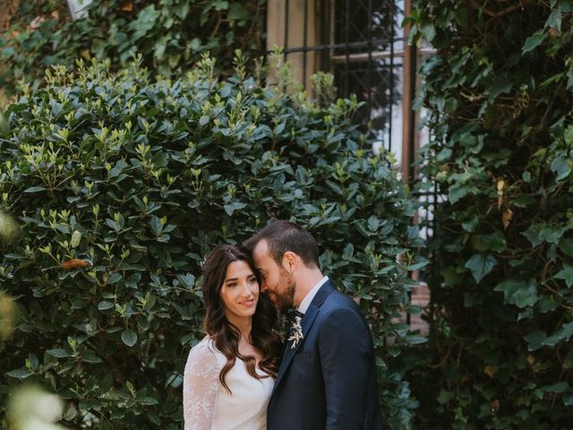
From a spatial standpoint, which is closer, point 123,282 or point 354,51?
point 123,282

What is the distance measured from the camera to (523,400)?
16.4ft

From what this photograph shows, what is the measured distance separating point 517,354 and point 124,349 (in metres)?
2.57

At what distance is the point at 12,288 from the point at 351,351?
1.85 meters

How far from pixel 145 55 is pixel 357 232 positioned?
287 centimetres

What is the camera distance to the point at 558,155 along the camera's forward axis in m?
4.66

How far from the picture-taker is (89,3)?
664 cm

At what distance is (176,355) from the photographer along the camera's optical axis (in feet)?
13.0

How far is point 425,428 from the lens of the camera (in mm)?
5531

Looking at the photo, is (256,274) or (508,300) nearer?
(256,274)

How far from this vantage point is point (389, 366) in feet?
18.1

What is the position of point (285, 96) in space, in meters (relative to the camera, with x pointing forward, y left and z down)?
(4.76, 0.01, -0.71)

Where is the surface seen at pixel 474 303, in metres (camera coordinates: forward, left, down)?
(5.14, -1.21, 0.57)

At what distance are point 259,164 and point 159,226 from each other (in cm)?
67

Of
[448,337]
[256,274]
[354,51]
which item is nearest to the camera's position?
[256,274]

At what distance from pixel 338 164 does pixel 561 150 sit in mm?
1347

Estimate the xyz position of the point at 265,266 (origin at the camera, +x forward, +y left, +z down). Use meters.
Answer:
(3.32, 0.09, 0.21)

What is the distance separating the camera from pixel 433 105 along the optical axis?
17.7 feet

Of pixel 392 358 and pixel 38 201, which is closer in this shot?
pixel 38 201

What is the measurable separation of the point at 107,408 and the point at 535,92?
3.16 m

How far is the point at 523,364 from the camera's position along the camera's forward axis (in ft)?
16.5

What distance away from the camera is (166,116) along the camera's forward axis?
4266 mm

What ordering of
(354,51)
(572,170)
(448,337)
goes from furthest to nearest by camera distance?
(354,51), (448,337), (572,170)
